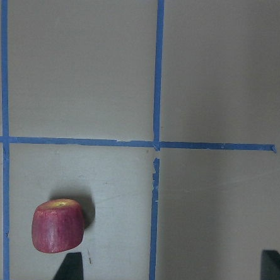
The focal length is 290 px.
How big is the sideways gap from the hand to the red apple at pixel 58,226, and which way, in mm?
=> Looks like 138 mm to the left.
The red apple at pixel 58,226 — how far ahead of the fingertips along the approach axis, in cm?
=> 23.8 cm.
